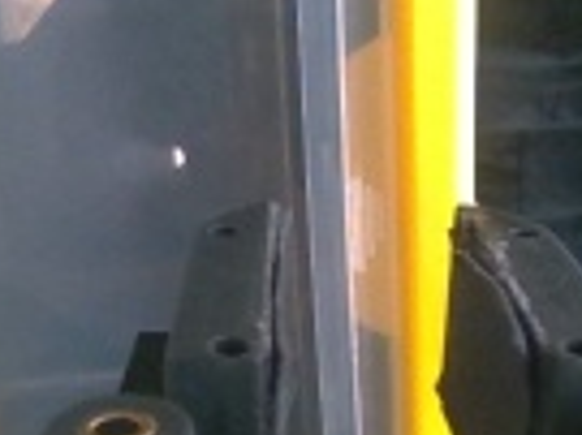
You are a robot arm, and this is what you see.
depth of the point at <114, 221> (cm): 12.7
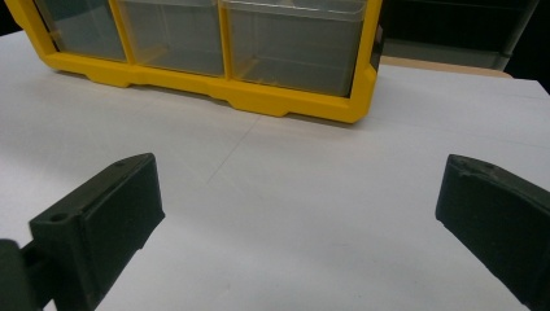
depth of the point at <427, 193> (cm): 19.6
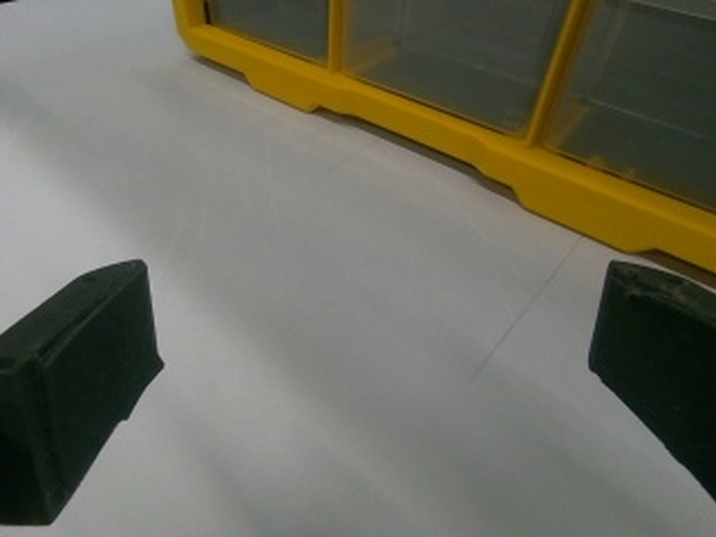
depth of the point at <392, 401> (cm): 15.8
